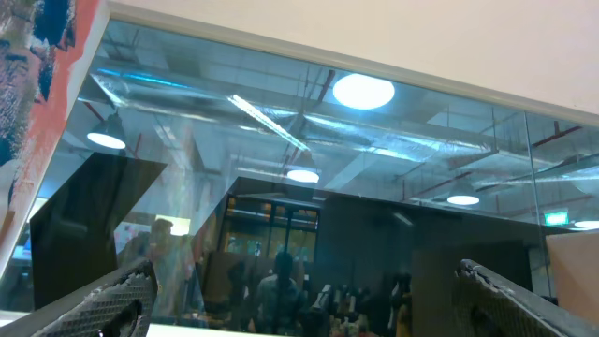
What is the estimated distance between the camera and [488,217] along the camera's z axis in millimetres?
1130

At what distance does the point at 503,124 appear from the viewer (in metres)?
1.30

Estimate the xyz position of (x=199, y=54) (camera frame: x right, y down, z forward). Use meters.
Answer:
(-0.359, -0.404, 1.068)

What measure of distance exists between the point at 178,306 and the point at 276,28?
0.94 meters

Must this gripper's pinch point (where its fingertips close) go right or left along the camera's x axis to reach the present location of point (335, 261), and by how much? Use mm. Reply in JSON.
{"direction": "right", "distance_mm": 110}

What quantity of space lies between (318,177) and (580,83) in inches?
42.37

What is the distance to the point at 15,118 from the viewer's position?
0.71 meters

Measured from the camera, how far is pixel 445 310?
1.00m

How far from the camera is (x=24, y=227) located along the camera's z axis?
797 millimetres

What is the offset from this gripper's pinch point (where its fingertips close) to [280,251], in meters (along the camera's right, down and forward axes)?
(-0.065, 0.222, 0.851)

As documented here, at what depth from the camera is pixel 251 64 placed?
1098 mm

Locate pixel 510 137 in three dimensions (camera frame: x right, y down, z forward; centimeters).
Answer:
(89.8, -13.8, 129.5)

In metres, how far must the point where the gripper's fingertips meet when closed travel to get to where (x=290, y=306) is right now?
0.89

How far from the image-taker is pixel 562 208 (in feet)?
4.05

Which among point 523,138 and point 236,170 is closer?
point 236,170

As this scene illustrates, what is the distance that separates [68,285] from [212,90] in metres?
0.71

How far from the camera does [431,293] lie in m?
1.01

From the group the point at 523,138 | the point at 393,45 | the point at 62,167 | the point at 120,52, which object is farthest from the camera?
the point at 523,138

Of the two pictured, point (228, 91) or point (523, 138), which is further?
point (523, 138)

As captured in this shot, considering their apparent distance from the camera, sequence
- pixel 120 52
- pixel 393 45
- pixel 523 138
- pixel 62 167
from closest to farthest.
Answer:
pixel 62 167 < pixel 120 52 < pixel 393 45 < pixel 523 138

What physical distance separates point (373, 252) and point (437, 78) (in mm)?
708

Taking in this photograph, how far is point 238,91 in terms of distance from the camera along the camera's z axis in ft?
3.55

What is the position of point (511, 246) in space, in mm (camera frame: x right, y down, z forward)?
(776, 287, 1113)

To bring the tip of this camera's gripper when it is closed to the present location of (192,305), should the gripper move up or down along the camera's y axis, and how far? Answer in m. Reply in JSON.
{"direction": "down", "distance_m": 0.347}

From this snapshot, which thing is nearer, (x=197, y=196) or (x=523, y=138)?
(x=197, y=196)

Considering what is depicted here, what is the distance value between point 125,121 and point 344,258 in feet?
2.69

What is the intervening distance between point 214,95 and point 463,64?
36.83 inches
